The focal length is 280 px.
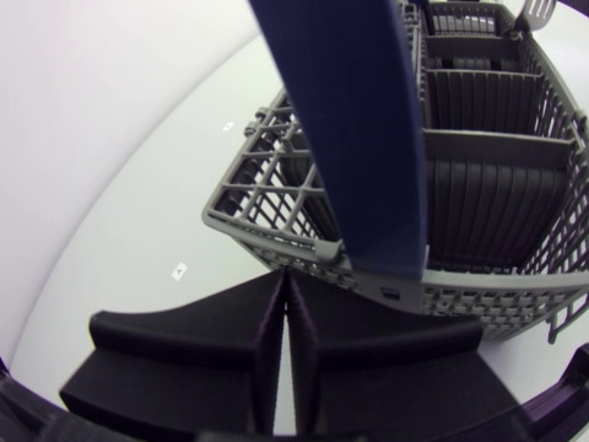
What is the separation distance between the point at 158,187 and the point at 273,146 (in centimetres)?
31.6

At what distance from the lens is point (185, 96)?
23.58 inches

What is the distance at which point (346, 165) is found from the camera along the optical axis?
0.048 meters

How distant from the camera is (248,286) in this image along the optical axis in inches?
3.21

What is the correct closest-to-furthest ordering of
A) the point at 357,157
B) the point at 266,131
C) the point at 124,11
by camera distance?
the point at 357,157, the point at 266,131, the point at 124,11

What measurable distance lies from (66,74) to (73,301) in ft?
1.414

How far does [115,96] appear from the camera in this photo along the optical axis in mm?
459

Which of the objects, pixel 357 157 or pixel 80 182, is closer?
pixel 357 157

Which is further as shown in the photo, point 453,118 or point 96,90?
point 96,90

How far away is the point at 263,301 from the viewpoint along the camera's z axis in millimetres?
69

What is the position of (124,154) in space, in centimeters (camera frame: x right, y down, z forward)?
(-37.3, -14.1, 51.6)

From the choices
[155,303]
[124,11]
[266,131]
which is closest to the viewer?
[266,131]

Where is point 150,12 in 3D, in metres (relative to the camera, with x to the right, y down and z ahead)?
(-0.331, -0.472, 0.441)

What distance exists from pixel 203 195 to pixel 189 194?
0.029 meters

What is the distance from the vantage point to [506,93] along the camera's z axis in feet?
0.341

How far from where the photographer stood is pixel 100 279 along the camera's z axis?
319mm

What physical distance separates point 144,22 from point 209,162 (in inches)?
17.16

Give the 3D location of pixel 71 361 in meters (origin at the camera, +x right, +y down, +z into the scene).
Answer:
(-0.299, 0.201, 0.251)

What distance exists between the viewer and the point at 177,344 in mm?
37

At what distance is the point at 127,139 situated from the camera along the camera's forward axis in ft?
1.678

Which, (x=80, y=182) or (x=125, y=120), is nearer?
(x=80, y=182)

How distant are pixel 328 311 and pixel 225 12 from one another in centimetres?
82.1

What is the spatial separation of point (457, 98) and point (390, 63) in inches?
5.07
